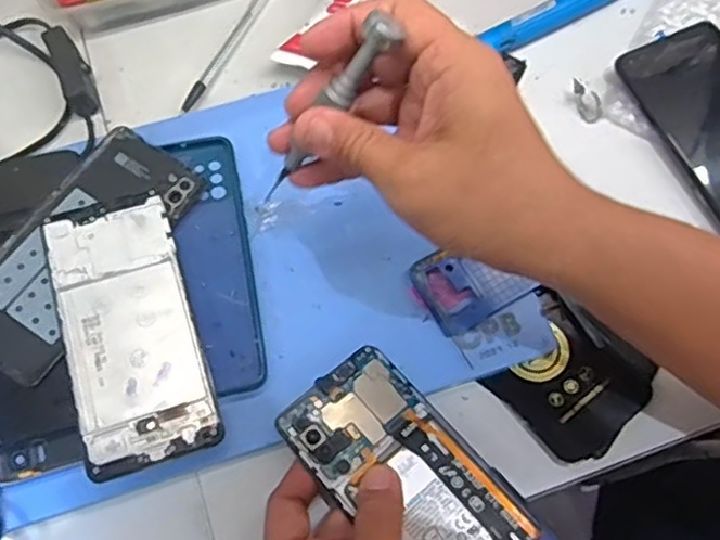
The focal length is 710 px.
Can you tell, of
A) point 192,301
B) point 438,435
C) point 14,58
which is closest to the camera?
point 438,435

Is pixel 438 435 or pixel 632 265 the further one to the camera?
pixel 438 435

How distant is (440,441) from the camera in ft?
1.210

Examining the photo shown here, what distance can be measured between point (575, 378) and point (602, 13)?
265 millimetres

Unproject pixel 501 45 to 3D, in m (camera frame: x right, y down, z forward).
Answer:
(0.094, -0.150, 0.472)

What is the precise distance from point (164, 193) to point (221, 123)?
0.062 m

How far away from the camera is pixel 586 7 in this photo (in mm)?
491

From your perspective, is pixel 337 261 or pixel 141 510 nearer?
pixel 141 510

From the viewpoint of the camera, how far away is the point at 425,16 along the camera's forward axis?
11.92 inches

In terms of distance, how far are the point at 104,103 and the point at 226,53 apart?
0.289 ft

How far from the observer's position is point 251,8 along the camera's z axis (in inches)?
19.62

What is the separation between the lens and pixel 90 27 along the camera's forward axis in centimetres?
48.7

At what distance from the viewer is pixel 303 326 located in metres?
0.409

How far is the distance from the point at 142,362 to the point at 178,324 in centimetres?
2.8

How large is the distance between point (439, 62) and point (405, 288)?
15.4cm

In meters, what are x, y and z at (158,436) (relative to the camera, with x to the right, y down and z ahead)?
(-0.104, 0.086, 0.368)

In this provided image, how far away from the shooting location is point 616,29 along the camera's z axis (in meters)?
0.489

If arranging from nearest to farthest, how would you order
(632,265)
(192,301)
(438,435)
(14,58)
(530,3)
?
(632,265), (438,435), (192,301), (14,58), (530,3)

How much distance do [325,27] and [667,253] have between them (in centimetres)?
17.9

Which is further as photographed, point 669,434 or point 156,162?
point 156,162

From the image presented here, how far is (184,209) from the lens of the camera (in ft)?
1.407

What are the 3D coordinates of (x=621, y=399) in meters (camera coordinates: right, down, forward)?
(0.144, 0.071, 0.390)

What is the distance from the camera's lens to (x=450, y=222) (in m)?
0.291
